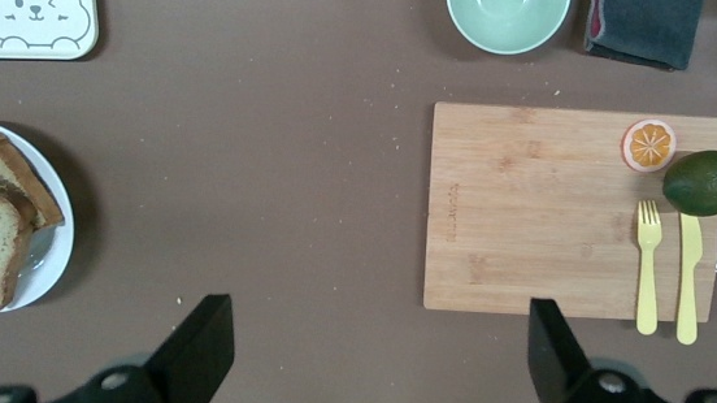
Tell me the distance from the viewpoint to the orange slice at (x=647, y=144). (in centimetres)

roughly 53.5cm

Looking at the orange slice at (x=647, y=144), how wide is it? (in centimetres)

roughly 5.7cm

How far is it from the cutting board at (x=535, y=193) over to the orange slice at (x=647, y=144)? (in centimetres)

roughly 12.9cm

